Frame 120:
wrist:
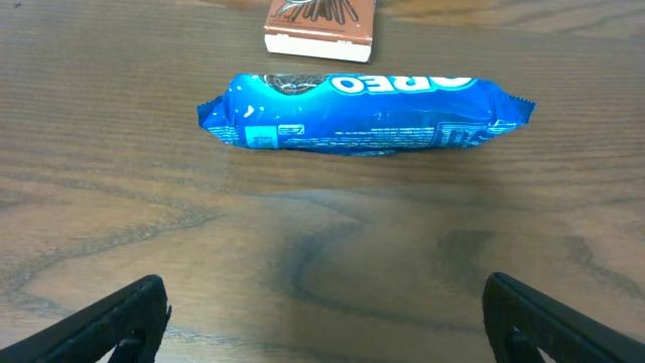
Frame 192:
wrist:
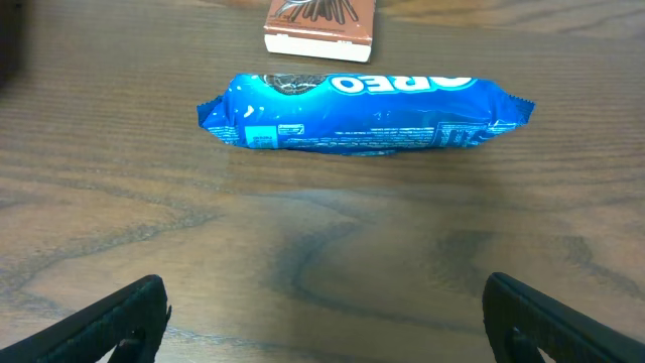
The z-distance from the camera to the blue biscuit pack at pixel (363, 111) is 17.5 centimetres.
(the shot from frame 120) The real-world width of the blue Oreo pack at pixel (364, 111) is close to 4.7 centimetres.
